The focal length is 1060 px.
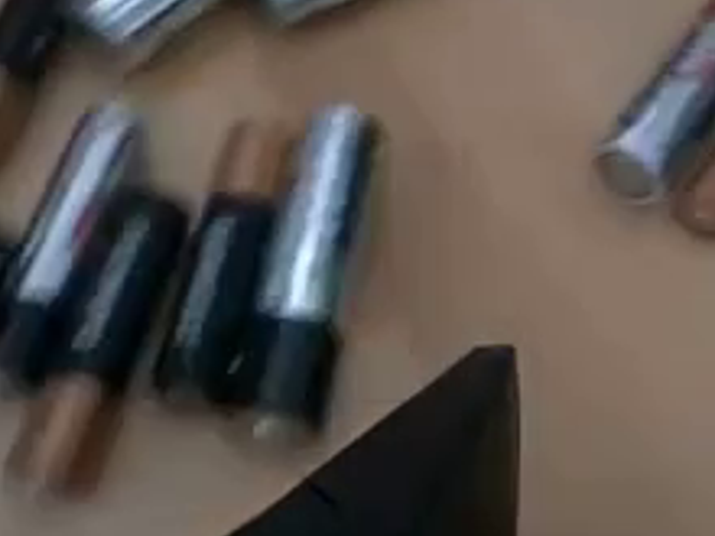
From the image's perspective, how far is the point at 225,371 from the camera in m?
0.148

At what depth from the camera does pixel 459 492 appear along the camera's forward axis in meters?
0.078

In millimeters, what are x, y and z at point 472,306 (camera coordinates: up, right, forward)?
(-6, 18, 162)

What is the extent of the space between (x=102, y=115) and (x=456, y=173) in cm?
5.4

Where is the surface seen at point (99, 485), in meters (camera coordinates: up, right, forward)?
(-0.028, -0.033, 0.150)

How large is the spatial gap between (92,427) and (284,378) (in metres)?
0.025

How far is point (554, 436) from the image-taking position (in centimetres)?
15.4

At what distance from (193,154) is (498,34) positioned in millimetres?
57

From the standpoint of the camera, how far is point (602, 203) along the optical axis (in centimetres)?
17.1

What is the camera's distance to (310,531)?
7.0cm

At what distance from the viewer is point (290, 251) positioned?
15.3 centimetres

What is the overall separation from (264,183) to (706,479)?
3.11 inches

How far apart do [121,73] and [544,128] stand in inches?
2.71

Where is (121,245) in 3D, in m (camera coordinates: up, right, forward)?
(0.003, -0.031, 0.155)

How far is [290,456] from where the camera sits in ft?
0.498

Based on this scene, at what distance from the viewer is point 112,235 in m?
0.156

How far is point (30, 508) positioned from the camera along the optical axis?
0.487ft
